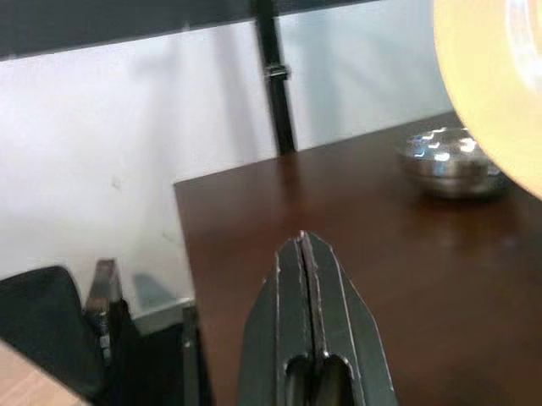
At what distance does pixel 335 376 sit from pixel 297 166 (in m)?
0.71

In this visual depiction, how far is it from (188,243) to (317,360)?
0.43 m

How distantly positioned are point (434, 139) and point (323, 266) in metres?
0.50

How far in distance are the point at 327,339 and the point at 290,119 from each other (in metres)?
0.86

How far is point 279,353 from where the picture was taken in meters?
0.07

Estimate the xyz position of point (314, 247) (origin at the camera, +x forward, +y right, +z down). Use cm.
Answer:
(9.4, 1.1, 1.3)

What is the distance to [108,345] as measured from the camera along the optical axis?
824mm

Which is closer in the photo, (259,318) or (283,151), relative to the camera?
(259,318)

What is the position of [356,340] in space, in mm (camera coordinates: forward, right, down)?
(71, 17, 29)

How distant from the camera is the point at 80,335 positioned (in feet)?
2.61

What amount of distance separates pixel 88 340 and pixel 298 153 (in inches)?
25.67

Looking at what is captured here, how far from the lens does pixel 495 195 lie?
16.81 inches

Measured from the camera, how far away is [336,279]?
0.278ft

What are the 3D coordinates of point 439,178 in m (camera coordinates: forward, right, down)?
(0.431, 0.208, -0.028)

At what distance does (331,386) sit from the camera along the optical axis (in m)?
0.07

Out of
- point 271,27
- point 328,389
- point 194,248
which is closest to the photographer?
point 328,389

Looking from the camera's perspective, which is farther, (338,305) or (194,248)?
(194,248)

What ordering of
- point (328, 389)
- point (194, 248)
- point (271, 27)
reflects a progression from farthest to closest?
1. point (271, 27)
2. point (194, 248)
3. point (328, 389)

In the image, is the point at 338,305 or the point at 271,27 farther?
the point at 271,27

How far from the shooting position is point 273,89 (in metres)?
0.87

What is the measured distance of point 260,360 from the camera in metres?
0.07

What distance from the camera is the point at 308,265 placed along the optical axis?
89 mm

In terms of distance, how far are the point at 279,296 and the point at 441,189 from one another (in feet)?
1.37
